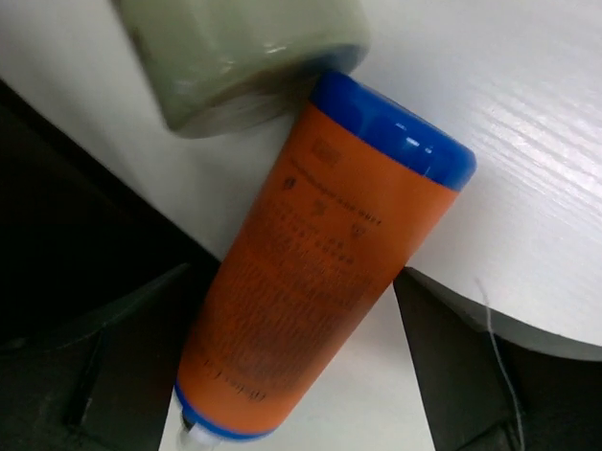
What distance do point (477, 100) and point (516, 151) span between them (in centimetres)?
2.2

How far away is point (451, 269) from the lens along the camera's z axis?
0.146m

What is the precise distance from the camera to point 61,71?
7.09 inches

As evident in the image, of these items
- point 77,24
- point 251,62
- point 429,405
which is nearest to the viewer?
point 251,62

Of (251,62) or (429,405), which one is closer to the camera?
(251,62)

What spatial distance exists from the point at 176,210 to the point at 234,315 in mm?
83

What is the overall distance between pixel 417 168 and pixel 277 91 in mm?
50

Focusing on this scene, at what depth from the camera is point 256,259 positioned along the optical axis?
11.1 cm

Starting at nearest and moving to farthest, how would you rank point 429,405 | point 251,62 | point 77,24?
1. point 251,62
2. point 429,405
3. point 77,24

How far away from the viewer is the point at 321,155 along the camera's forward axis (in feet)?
0.318

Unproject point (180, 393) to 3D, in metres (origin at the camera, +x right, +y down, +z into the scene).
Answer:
(-0.042, 0.059, 0.130)

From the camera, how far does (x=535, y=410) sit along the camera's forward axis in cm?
6.5

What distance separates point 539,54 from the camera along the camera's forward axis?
11.8 centimetres

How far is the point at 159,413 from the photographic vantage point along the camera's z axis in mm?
112

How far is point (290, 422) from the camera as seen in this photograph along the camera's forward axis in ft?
0.637

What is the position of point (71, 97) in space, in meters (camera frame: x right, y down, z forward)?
(-0.113, -0.063, 0.183)

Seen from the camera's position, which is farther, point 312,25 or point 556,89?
point 556,89

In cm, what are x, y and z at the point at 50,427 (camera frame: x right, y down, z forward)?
(-4.4, 3.6, 6.5)

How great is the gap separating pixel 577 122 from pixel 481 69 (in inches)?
1.38

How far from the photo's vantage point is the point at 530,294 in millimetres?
139

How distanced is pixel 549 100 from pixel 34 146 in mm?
217

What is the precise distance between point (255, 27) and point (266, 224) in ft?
0.167
